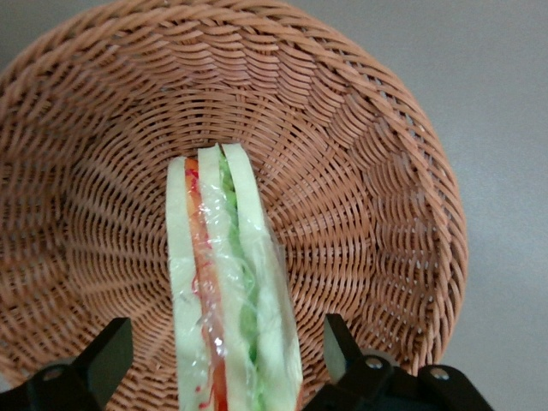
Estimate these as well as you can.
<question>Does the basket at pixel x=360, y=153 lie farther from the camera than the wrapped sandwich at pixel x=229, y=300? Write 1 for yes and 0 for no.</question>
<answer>1</answer>
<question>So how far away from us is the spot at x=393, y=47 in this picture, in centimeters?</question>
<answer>21.1</answer>
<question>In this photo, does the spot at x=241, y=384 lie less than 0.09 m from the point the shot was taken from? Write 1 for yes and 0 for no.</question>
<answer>0</answer>
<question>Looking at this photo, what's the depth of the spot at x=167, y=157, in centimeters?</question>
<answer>22.0</answer>
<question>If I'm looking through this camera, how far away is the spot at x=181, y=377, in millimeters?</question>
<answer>133</answer>
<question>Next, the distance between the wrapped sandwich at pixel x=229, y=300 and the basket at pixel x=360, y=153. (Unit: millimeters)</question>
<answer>119</answer>
